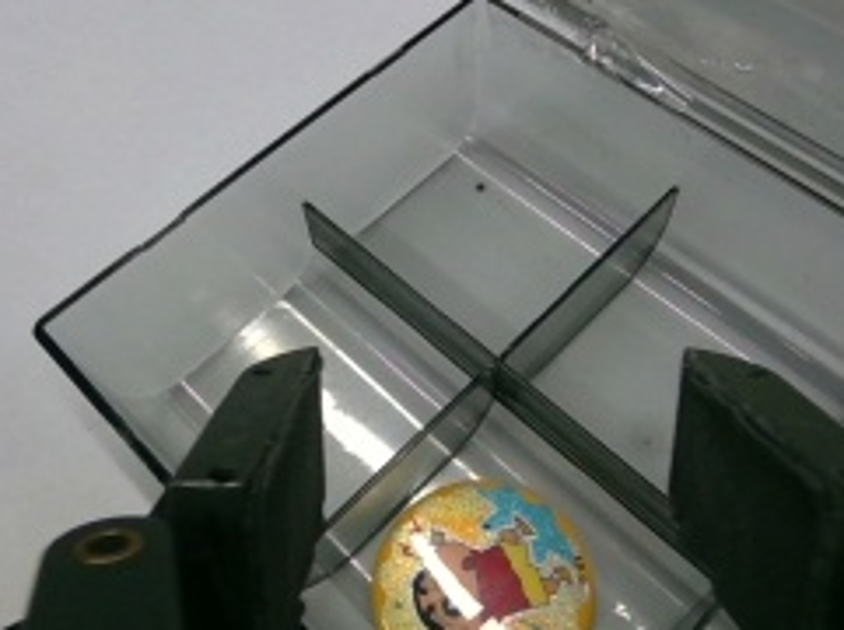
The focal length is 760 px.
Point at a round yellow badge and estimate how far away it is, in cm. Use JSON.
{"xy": [481, 582], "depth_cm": 14.8}
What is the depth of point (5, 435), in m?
0.180
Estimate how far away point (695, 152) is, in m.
0.159
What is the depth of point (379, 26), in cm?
23.7
